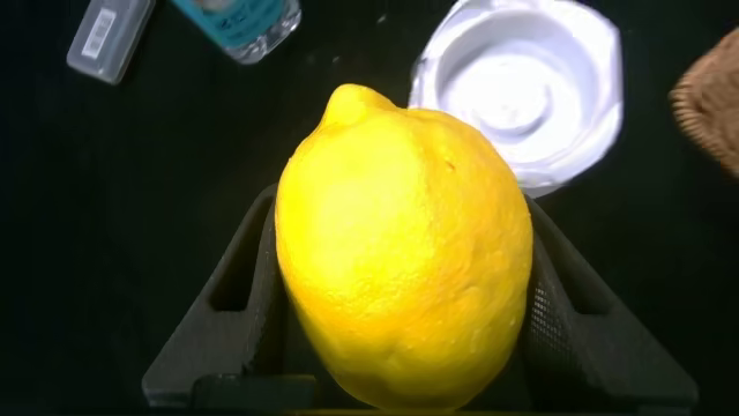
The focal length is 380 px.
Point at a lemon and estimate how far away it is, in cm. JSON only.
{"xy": [404, 220], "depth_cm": 7.6}
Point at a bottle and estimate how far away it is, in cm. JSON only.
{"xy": [247, 24], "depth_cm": 20.8}
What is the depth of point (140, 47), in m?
0.259
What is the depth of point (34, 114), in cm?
26.8
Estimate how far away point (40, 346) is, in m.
0.247
